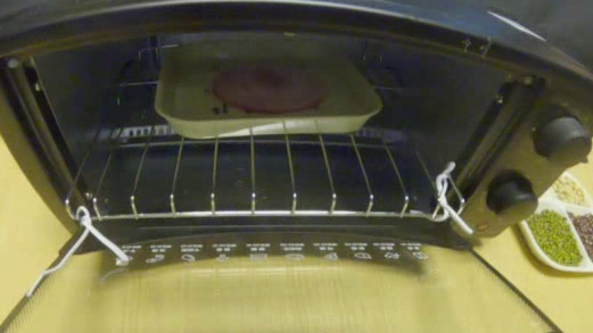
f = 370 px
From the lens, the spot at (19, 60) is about 12.6 cm away.
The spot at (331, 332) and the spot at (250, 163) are 16.4 cm apart.
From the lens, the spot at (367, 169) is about 30.5 cm away.
